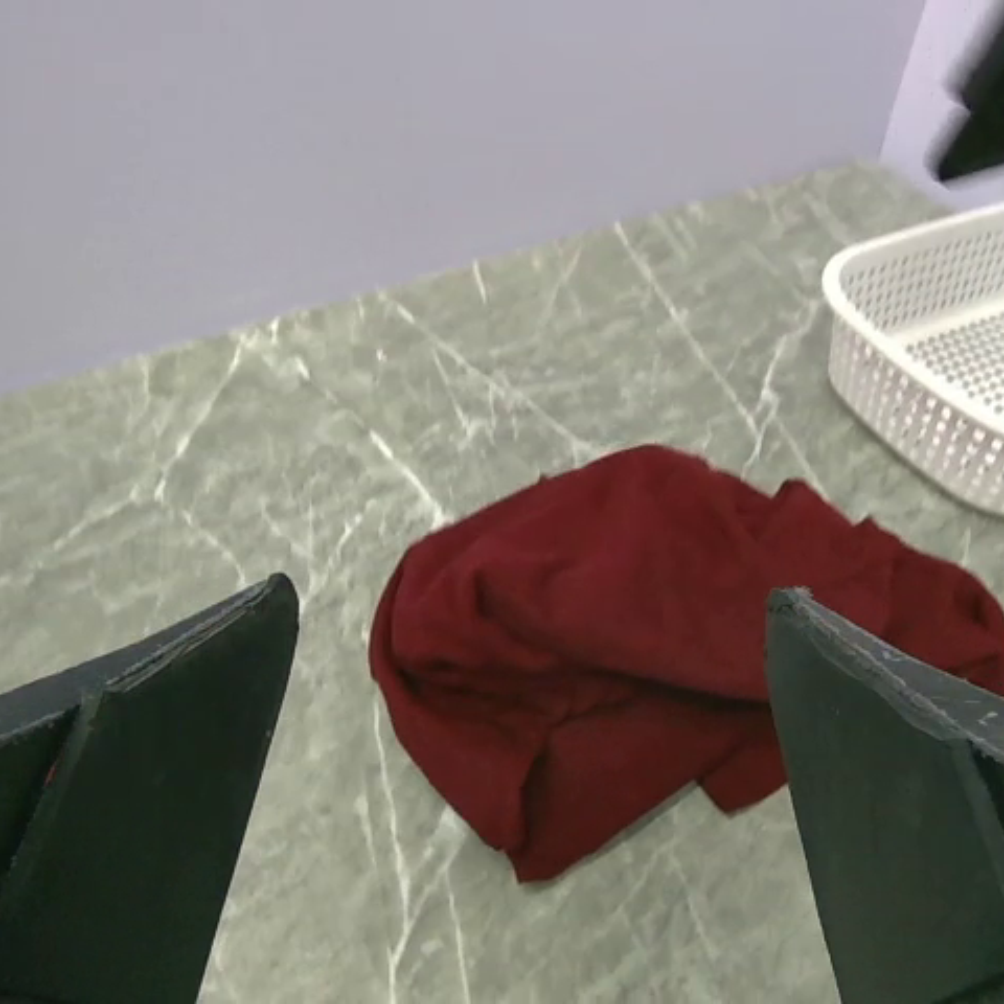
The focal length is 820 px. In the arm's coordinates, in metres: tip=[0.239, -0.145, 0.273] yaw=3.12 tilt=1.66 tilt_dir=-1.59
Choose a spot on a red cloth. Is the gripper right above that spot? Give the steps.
Red cloth: pixel (569, 636)
Spot straight below the gripper: (522, 994)
Gap right in the picture ≈ 0.016 m
Gap up in the picture ≈ 0.128 m
Picture right, in the arm's axes = (cos(yaw), sin(yaw)) = (cos(3.12), sin(3.12)) = (-1.000, 0.022)
Picture up, in the arm's axes = (-sin(yaw), cos(yaw)) = (-0.022, -1.000)
Move = gap right * picture right + gap up * picture up = 0.016 * (-1.000, 0.022) + 0.128 * (-0.022, -1.000) = (-0.019, -0.128) m
New position = tip + move = (0.239, -0.145) + (-0.019, -0.128) = (0.220, -0.273) m
Length of the move = sqrt((-0.019)^2 + (-0.128)^2) = 0.129 m
Lined up (within 0.02 m)? 0.129 >= 0.02, so no
